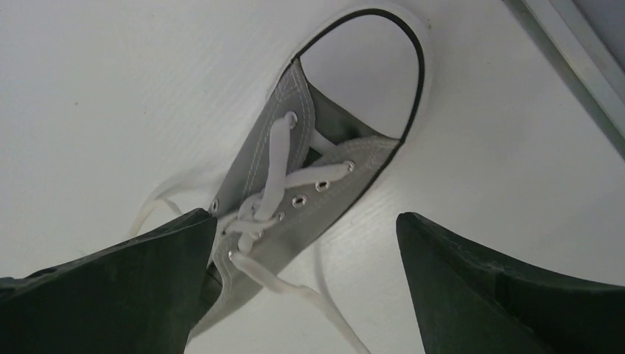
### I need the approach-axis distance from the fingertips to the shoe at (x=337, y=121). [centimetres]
6.3

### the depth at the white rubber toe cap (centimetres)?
20.3

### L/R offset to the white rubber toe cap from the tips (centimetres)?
3.5 right

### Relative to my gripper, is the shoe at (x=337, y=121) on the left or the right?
right

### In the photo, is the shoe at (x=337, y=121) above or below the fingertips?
above

